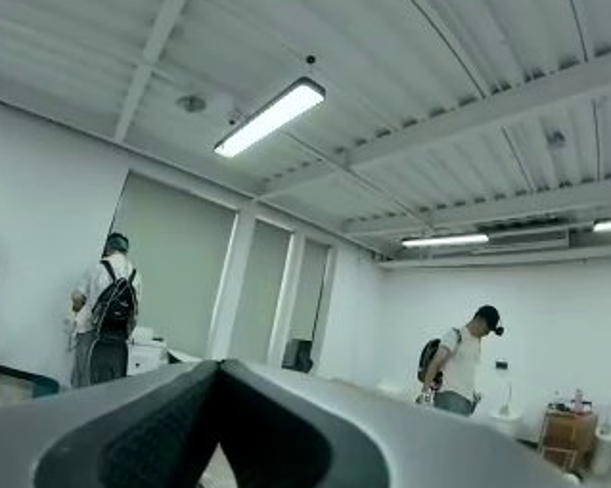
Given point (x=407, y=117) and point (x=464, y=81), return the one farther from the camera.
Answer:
Point (x=407, y=117) is the more distant one.
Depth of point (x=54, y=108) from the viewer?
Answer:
Approximately 204 cm.
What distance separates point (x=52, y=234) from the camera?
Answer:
Point (x=52, y=234) sits about 227 cm away.
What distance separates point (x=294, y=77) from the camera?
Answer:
Roughly 188 cm.
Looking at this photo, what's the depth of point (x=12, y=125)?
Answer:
191 cm from the camera.
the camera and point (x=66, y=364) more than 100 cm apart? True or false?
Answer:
true
